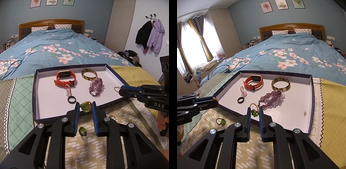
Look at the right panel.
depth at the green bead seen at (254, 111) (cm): 12.8
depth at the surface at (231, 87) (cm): 31.1
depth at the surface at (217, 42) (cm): 200.3
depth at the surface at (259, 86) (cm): 26.6
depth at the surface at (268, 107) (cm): 19.9
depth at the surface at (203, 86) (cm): 40.5
